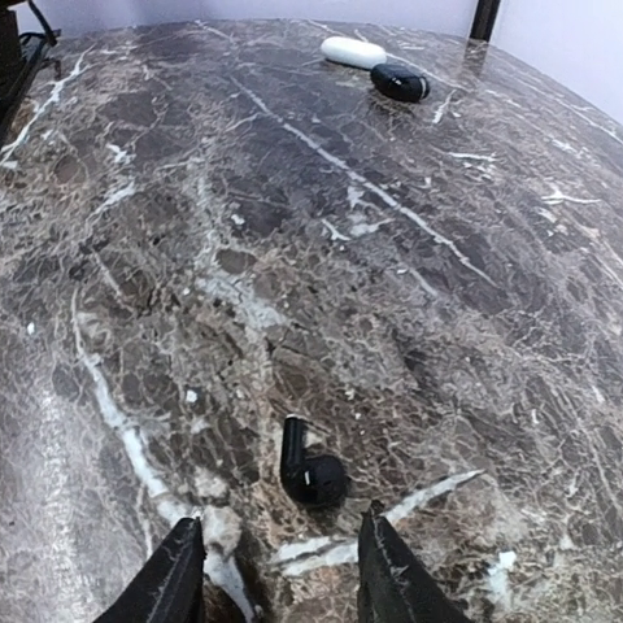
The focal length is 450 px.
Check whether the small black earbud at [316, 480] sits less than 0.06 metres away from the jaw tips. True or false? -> True
